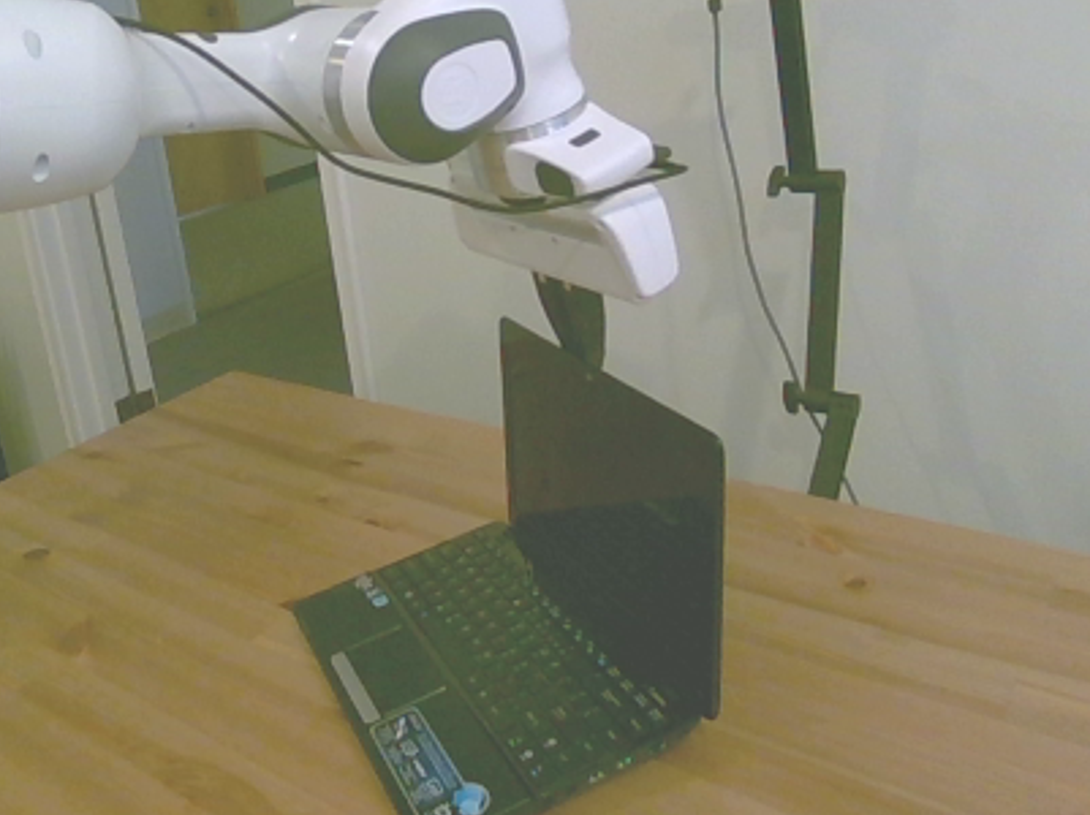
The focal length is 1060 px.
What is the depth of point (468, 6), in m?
0.623
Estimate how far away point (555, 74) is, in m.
0.673
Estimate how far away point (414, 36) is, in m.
0.599
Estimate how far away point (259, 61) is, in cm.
67.6
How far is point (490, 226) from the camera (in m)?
0.789
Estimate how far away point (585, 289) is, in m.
0.747
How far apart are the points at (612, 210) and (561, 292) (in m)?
0.122
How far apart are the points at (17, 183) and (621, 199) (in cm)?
36.0
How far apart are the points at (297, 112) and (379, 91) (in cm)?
9.0
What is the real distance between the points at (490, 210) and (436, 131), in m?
0.183
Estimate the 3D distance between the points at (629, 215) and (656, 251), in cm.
3.1
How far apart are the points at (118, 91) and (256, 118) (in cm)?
19.1
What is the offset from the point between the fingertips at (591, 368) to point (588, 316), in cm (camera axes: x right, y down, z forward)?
-0.9, -4.1, -3.8
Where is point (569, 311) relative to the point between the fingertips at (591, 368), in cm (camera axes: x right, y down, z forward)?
-2.2, -4.5, -3.4
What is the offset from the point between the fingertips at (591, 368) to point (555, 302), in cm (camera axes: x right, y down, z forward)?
-3.0, -5.0, -2.4
